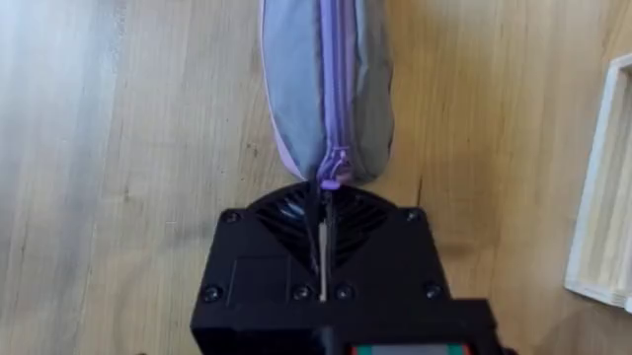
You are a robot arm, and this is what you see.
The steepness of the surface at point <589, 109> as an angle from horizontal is 0°.
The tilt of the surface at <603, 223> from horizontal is 9°.
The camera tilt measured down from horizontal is 86°.
